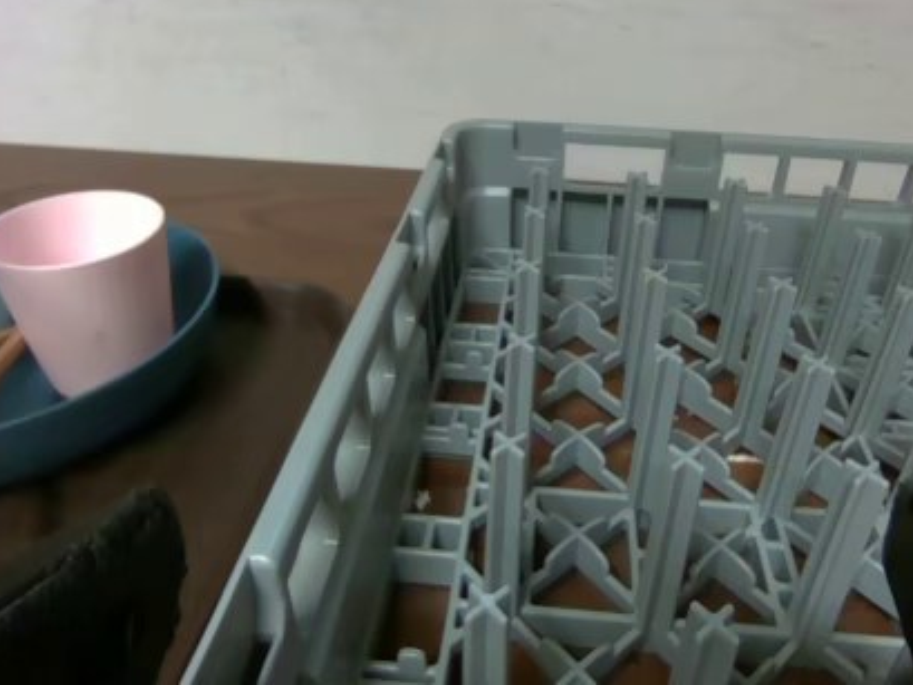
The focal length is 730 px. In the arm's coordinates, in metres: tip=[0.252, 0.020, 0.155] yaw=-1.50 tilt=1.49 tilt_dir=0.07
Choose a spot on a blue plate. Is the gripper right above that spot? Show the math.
Blue plate: at (30, 431)
Where the gripper would land: below the picture
Error right in the picture ≈ -0.189 m
Error up in the picture ≈ 0.148 m
Picture right, in the arm's axes = (cos(yaw), sin(yaw)) = (cos(-1.50), sin(-1.50)) = (0.071, -0.997)
Picture up, in the arm's axes = (-sin(yaw), cos(yaw)) = (0.997, 0.071)
Move = error right × picture right + error up × picture up = -0.189 × (0.071, -0.997) + 0.148 × (0.997, 0.071) = (0.134, 0.199) m
Goal = tip + move = (0.252, 0.020) + (0.134, 0.199) = (0.386, 0.219) m
Length of the move = √(0.134² + 0.199²) = 0.240 m
Lined up (within 0.02 m)? 0.240 ≥ 0.02, so no
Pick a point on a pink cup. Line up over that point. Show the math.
Pink cup: at (50, 282)
Where the gripper would land: below the picture
Error right in the picture ≈ -0.190 m
Error up in the picture ≈ 0.188 m
Picture right, in the arm's axes = (cos(yaw), sin(yaw)) = (cos(-1.50), sin(-1.50)) = (0.071, -0.997)
Picture up, in the arm's axes = (-sin(yaw), cos(yaw)) = (0.997, 0.071)
Move = error right × picture right + error up × picture up = -0.190 × (0.071, -0.997) + 0.188 × (0.997, 0.071) = (0.174, 0.203) m
Goal = tip + move = (0.252, 0.020) + (0.174, 0.203) = (0.426, 0.223) m
Length of the move = √(0.174² + 0.203²) = 0.267 m
Lined up to begin with (within 0.02 m)? 0.267 ≥ 0.02, so no
